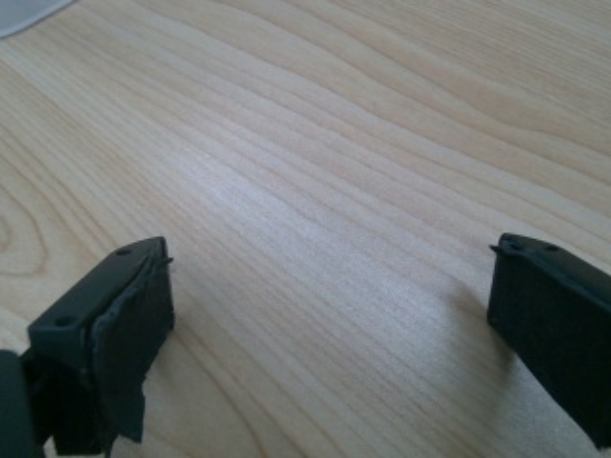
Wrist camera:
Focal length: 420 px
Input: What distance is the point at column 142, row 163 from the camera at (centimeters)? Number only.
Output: 12.5
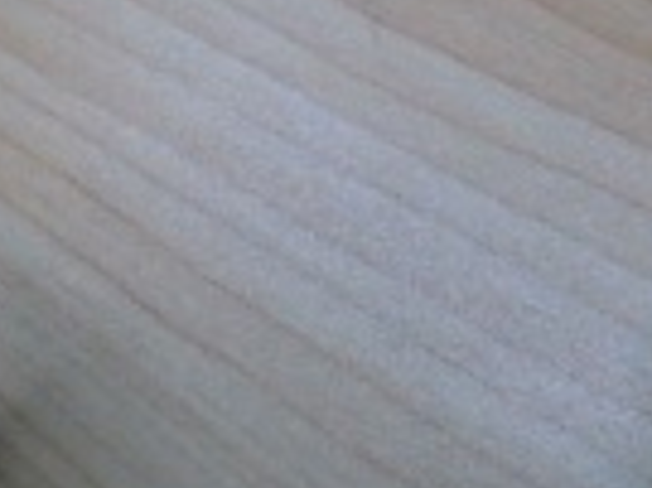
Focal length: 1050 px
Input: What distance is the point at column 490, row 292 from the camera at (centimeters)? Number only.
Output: 11.0
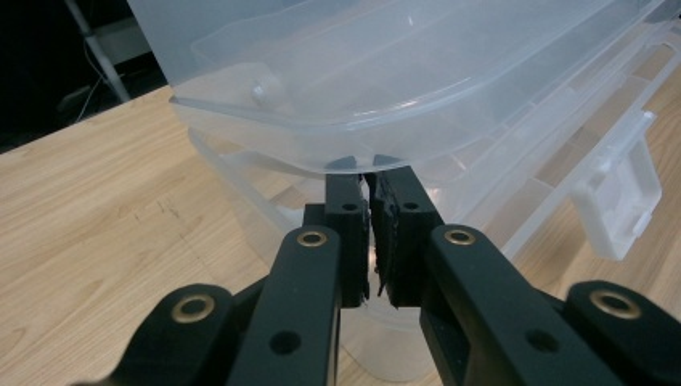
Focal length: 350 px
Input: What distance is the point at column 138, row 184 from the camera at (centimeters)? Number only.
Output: 32.4
